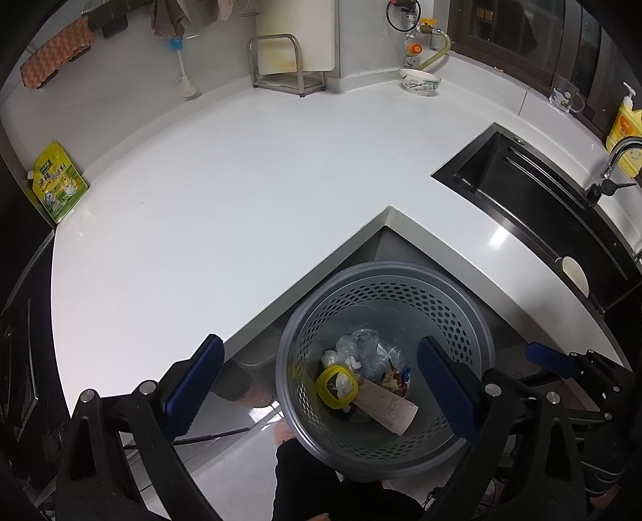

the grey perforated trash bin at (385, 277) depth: 30.5 cm
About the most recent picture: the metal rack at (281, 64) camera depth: 43.0 cm
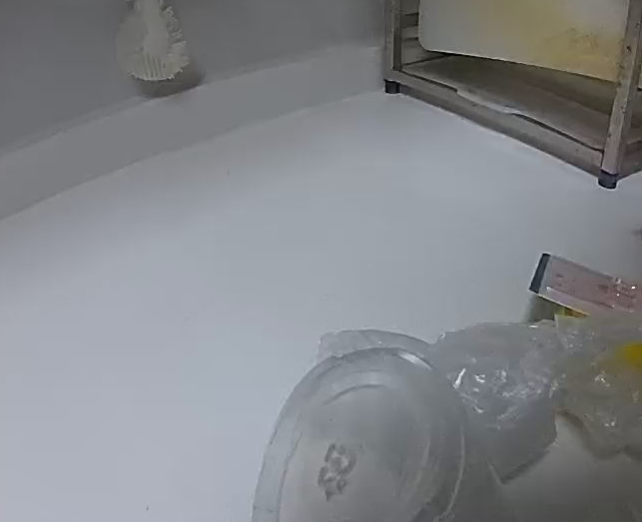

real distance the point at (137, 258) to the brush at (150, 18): 16.4 cm
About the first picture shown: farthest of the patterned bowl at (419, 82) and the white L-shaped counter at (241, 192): the patterned bowl
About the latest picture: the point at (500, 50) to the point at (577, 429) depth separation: 20.0 cm
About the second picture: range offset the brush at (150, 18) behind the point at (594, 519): 19.5 cm
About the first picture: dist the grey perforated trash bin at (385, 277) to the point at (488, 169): 48.6 cm
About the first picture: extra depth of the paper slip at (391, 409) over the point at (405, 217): 6.6 cm
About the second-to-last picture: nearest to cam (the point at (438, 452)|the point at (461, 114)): the point at (438, 452)
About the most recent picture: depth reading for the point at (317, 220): 31.8 cm
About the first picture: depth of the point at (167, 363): 18.0 cm
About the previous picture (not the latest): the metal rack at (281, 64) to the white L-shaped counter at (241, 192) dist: 41.8 cm
